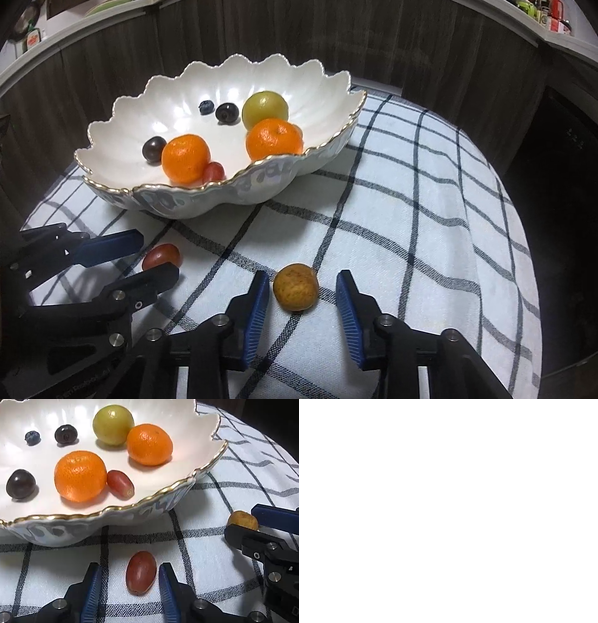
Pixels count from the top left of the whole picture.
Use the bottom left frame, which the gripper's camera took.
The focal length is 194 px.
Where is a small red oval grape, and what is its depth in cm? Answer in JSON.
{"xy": [141, 572], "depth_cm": 11.7}
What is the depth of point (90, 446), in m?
0.22
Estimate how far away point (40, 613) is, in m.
0.07
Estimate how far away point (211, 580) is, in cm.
12.5
